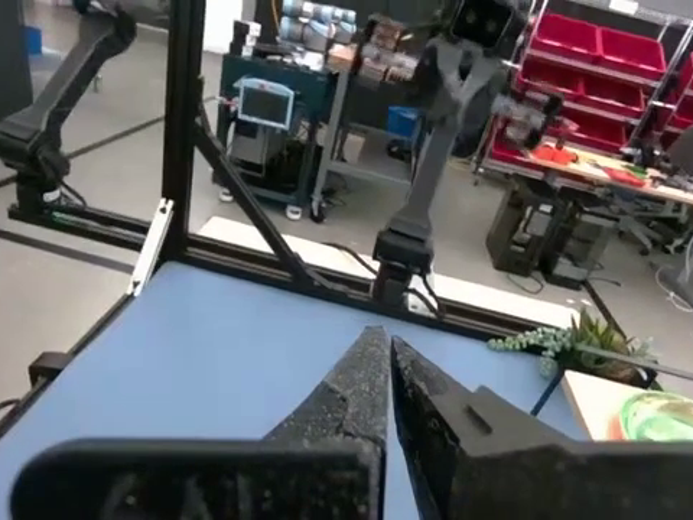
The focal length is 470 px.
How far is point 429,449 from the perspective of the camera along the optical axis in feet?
0.238

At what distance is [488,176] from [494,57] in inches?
179.39

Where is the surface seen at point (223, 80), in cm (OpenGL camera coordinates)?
(-70.9, 103.0, -266.0)

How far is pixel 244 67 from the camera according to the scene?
259.5 centimetres

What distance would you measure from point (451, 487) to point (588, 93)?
4578 millimetres

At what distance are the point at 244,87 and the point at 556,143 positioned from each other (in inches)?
80.64

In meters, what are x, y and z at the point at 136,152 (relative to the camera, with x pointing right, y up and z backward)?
(-1.512, 0.773, -3.316)

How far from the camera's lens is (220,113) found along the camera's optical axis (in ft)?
9.094

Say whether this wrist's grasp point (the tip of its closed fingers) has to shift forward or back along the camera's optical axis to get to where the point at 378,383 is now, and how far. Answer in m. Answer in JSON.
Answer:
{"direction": "back", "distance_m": 0.033}

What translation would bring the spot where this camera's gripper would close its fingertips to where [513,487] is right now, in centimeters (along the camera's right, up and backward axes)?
(0.8, -0.3, 6.4)

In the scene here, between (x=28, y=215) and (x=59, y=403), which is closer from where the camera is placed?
(x=59, y=403)

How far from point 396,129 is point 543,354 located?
9.044 ft

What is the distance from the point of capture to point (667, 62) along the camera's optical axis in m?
3.895

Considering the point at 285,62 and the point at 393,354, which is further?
the point at 285,62

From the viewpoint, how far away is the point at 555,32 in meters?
3.851

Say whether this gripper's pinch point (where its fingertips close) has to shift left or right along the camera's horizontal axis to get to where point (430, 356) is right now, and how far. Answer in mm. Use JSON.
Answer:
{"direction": "right", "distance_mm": 116}

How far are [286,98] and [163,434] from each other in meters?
2.350

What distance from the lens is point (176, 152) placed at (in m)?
0.672

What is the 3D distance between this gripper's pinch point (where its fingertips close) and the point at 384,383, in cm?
3.3

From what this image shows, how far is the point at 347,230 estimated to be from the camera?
115.07 inches

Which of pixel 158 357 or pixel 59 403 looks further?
pixel 158 357

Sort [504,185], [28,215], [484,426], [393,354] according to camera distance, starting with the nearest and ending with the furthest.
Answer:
1. [484,426]
2. [393,354]
3. [28,215]
4. [504,185]

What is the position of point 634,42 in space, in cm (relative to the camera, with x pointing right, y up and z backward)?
(232.0, 175.3, -379.9)

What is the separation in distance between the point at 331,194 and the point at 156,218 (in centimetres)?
268.4

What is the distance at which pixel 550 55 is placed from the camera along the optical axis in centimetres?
383.6

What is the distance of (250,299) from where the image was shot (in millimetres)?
713

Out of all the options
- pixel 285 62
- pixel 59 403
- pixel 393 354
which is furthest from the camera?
pixel 285 62
